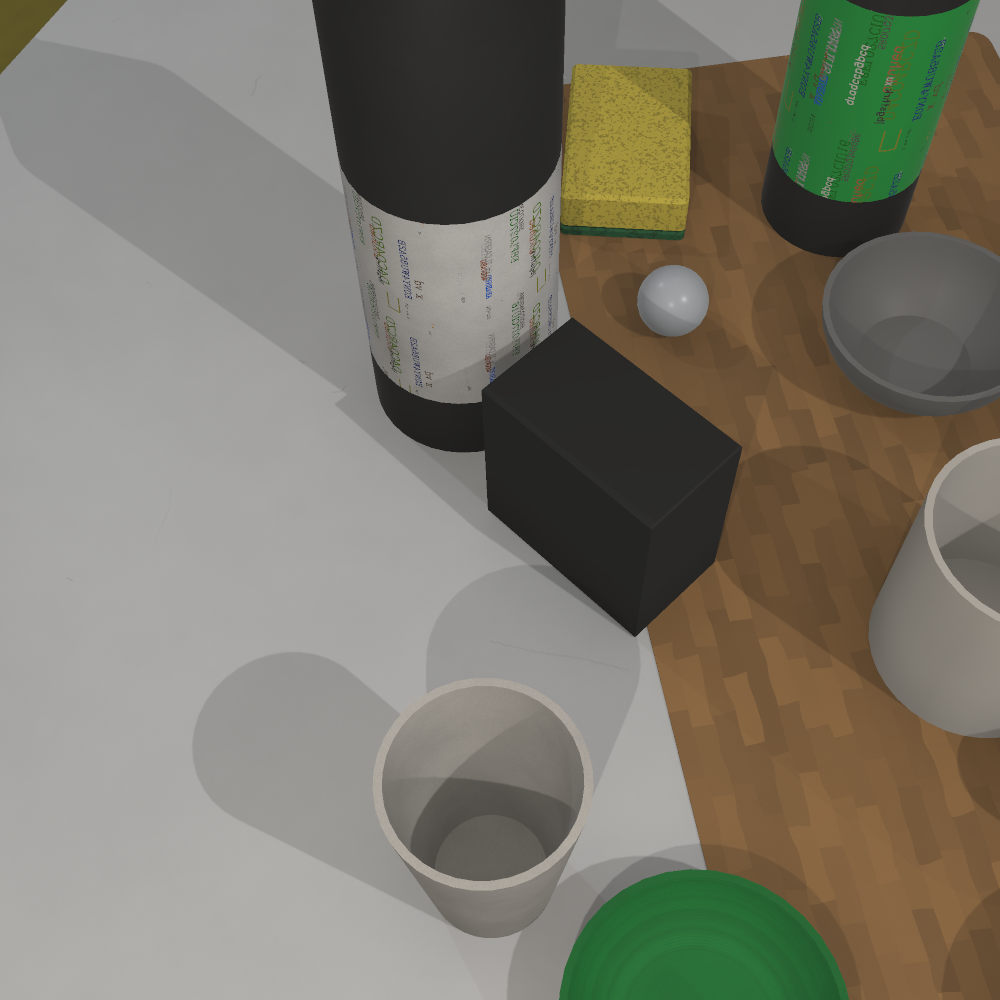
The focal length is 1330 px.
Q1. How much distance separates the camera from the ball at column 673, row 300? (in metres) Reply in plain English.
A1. The camera's distance to the ball at column 673, row 300 comes out to 0.636 m.

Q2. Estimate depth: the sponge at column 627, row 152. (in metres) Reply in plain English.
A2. From where the picture was taken, the sponge at column 627, row 152 is about 0.690 m away.

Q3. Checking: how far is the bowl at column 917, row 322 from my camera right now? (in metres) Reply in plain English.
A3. The image puts the bowl at column 917, row 322 at a depth of 0.660 m.

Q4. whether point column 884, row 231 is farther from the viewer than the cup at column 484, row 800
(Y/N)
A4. Y

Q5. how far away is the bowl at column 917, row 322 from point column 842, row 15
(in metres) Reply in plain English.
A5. Measured point to point, point column 842, row 15 and the bowl at column 917, row 322 are 0.160 m apart.

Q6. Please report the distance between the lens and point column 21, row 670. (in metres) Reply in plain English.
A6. The z-distance from the camera to point column 21, row 670 is 0.577 m.

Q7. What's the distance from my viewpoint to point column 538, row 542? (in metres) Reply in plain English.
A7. The camera's distance to point column 538, row 542 comes out to 0.592 m.

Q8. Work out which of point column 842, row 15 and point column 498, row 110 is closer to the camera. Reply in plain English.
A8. Comparing point column 842, row 15 with point column 498, row 110, the nearer to the camera is point column 498, row 110.

